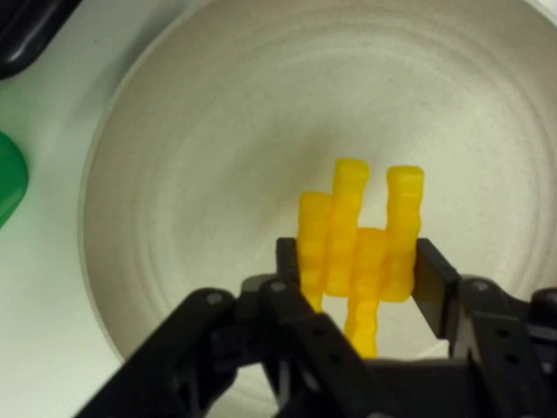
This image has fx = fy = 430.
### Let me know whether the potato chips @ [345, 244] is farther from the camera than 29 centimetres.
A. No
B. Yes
A. No

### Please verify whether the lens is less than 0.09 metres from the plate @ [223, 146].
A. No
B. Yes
A. No

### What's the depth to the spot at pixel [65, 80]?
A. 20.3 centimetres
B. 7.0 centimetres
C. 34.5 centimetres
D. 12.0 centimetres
A. 20.3 centimetres

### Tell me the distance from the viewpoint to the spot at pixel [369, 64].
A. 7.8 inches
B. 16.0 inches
A. 7.8 inches

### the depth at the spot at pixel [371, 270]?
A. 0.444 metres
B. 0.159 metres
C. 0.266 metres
B. 0.159 metres

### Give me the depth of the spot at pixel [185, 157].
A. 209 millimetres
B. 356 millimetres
A. 209 millimetres

